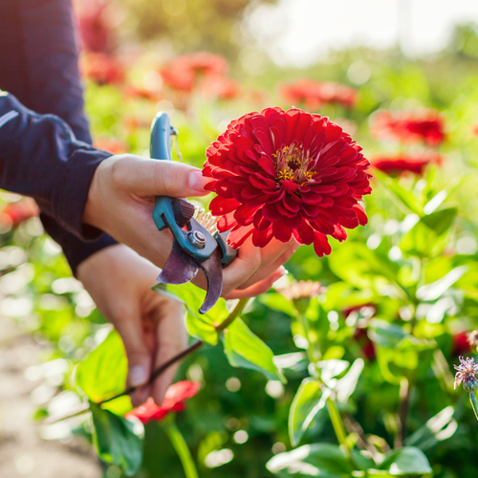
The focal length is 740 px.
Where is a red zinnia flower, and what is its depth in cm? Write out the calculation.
Position in the image: (287, 179)
Edge pixels: (205, 167), (369, 190)
Size in pixels = √((369 - 205)² + (190 - 167)²) = 166 px
Actual size ≈ 11.1 cm
Distance = focal length × actual size / size in pixels = 740 × 11.1 / 166 = 49.5 cm
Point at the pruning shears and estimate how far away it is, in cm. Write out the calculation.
Position in the image: (188, 229)
Edge pixels: (156, 115), (211, 306)
Size in pixels = √((211 - 156)² + (306 - 115)²) = 199 px
Actual size ≈ 14.0 cm
Distance = focal length × actual size / size in pixels = 740 × 14.0 / 199 = 52.1 cm
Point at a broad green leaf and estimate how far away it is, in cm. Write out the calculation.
Position in the image: (193, 307)
Edge pixels: (156, 284), (217, 335)
Size in pixels = √((217 - 156)² + (335 - 284)²) = 80 px
Actual size ≈ 6.6 cm
Distance = focal length × actual size / size in pixels = 740 × 6.6 / 80 = 61.0 cm
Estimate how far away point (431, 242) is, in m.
0.722
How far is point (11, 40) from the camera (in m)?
0.773
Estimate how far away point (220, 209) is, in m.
0.488
